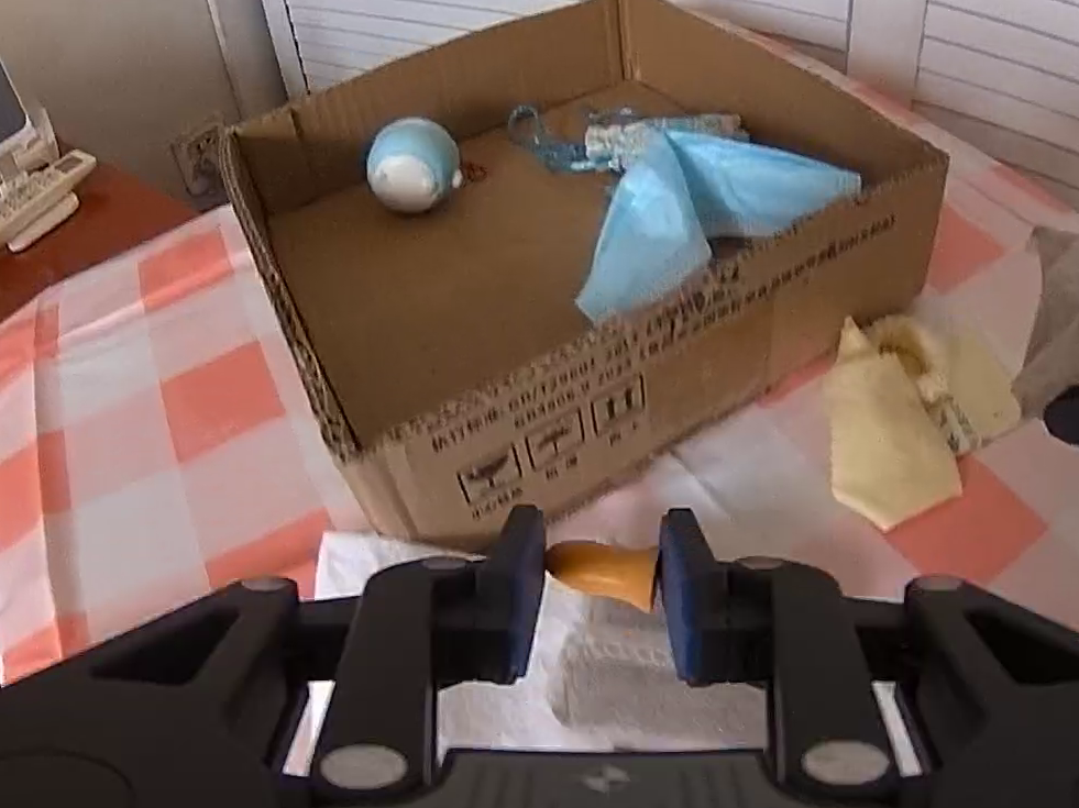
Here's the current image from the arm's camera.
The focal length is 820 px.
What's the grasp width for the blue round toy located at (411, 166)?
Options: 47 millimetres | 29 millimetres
47 millimetres

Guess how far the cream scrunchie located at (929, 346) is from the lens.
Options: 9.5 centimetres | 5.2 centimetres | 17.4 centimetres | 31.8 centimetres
31.8 centimetres

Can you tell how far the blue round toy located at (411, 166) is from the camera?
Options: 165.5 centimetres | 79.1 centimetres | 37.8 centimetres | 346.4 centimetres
37.8 centimetres

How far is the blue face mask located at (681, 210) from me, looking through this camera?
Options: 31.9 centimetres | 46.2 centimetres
31.9 centimetres

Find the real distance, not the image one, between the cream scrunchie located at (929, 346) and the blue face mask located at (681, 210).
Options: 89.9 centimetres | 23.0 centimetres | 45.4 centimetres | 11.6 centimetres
11.6 centimetres

